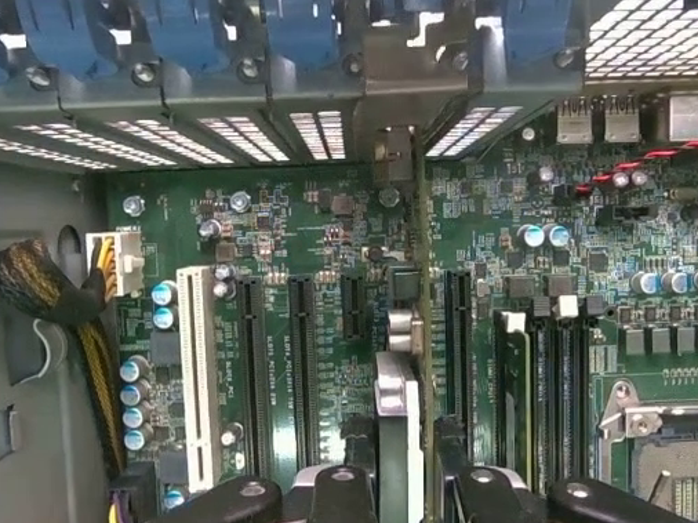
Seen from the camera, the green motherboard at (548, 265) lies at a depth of 21 cm.
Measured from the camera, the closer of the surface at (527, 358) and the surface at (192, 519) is the surface at (192, 519).
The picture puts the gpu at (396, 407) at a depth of 14 cm.
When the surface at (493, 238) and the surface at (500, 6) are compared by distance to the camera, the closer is the surface at (500, 6).
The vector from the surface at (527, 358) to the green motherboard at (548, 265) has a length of 5 cm.
